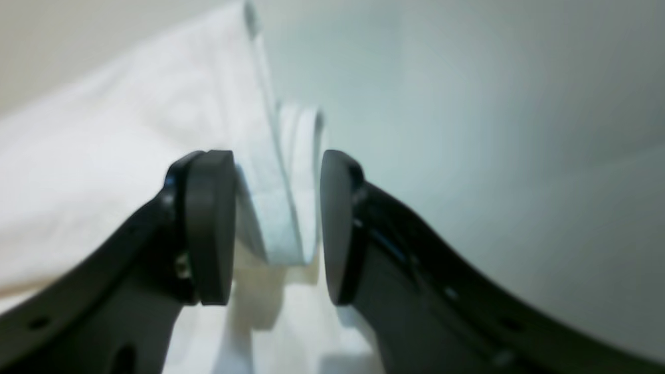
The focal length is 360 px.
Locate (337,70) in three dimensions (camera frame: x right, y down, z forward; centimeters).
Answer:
(0.2, -6.0, 19.1)

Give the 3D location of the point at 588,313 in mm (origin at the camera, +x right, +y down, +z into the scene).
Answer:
(110, 55, 167)

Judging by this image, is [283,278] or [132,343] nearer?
[132,343]

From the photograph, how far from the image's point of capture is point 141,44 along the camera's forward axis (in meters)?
0.187

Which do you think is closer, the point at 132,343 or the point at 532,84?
the point at 132,343

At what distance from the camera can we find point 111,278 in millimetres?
63

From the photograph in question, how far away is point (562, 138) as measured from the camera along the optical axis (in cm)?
18.3

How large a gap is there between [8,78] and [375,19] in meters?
0.197

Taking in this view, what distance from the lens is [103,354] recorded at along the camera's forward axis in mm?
60

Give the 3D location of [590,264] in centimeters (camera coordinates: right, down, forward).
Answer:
(11.2, 3.4, 17.1)

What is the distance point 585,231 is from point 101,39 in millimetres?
258

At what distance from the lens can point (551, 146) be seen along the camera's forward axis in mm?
183

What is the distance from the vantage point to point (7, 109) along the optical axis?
0.173 m

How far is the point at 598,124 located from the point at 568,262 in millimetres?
67

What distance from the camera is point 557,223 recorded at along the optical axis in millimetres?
175

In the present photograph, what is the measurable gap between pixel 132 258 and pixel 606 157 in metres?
0.202

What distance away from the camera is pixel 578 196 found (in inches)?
6.98

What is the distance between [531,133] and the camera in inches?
7.26

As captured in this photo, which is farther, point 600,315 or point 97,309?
point 600,315

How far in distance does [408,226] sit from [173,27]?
0.581ft

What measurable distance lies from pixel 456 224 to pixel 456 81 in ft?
0.239
